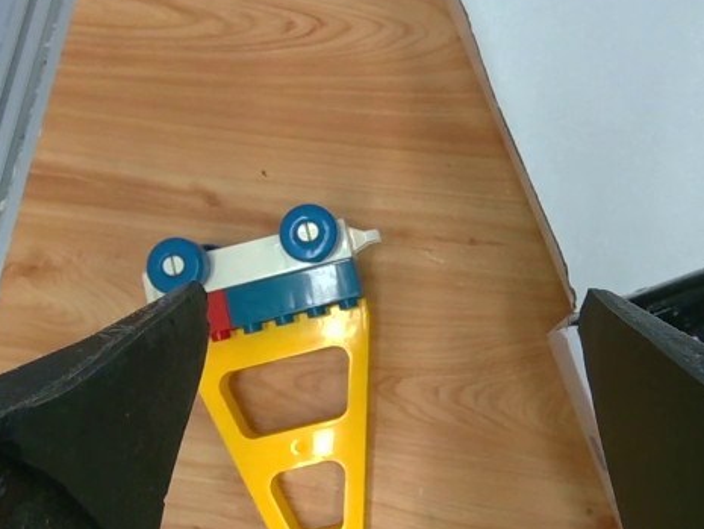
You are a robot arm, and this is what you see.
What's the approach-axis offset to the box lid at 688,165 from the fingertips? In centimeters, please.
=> approximately 12.9 cm
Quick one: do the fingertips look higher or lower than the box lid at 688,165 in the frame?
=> lower
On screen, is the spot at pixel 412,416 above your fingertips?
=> no
